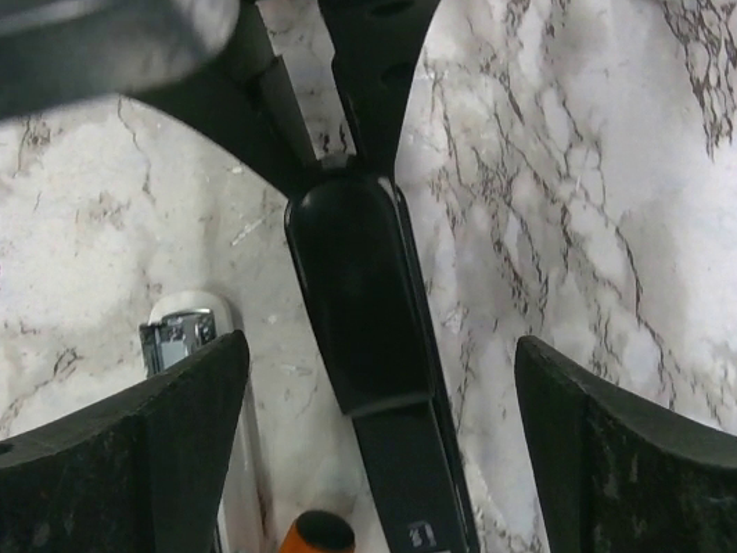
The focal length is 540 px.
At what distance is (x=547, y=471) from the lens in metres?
0.113

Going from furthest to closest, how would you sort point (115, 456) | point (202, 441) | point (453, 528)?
point (453, 528) → point (202, 441) → point (115, 456)

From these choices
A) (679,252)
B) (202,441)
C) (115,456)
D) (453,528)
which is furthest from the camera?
(679,252)

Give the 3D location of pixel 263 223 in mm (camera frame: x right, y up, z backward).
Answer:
(-40, 20, -213)

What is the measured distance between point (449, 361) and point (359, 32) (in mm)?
136

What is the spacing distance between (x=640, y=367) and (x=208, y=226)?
175mm

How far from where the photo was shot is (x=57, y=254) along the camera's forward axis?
219 mm

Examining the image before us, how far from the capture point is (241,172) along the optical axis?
0.702 feet

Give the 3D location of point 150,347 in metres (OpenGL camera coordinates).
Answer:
(-0.074, -0.024, -0.187)

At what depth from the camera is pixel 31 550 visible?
0.216 feet

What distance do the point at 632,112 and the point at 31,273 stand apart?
0.243 m

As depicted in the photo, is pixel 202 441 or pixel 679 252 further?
pixel 679 252

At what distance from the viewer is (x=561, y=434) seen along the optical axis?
0.338ft

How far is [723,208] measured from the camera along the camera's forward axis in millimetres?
199

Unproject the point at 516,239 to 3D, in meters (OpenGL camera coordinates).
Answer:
(0.056, 0.014, -0.205)

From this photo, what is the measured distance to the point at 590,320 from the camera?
0.662ft

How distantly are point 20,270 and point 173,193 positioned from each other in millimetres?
68

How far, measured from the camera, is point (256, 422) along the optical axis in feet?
0.691

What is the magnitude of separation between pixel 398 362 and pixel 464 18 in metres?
0.145

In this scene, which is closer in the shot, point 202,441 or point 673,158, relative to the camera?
point 202,441

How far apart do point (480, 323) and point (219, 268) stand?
0.336 feet

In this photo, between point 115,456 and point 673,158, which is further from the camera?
point 673,158

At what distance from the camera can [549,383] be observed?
0.365ft
